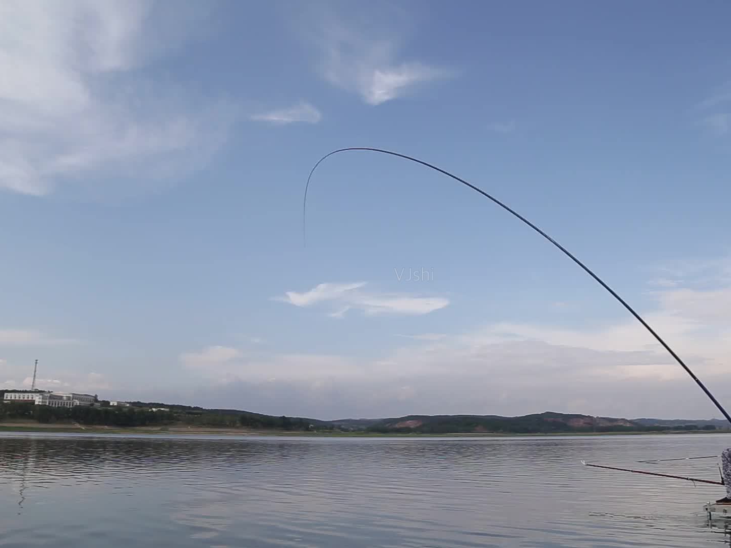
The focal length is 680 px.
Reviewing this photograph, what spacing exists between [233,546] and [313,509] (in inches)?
253

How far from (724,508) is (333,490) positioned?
14935mm

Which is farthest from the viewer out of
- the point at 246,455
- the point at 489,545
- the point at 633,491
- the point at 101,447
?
the point at 101,447

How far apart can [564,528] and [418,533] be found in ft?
11.9

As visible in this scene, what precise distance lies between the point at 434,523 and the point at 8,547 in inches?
366

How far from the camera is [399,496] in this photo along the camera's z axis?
77.7 ft

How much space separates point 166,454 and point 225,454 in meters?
4.71

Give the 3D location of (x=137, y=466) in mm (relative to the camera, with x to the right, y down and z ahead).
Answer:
(-12588, 10729, 38563)

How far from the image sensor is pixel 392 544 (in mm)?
13861

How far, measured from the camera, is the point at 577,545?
13.6 meters

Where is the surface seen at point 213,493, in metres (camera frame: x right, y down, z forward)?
(-5.37, 7.83, 24.49)

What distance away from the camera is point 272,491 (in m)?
25.7

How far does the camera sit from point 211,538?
49.2 ft

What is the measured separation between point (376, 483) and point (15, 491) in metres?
13.8

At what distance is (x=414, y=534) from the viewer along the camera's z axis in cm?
1530

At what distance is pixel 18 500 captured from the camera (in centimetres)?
2127

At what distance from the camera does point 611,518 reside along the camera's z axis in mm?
17468

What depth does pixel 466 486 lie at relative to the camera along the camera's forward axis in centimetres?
2846

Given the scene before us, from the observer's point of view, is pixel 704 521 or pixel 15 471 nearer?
pixel 704 521

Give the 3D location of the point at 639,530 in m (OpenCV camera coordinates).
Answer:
(6.30, 5.91, 15.13)

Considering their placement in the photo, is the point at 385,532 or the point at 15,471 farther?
the point at 15,471

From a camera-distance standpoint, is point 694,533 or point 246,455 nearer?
point 694,533

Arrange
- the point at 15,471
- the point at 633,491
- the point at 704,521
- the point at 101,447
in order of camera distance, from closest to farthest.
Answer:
1. the point at 704,521
2. the point at 633,491
3. the point at 15,471
4. the point at 101,447
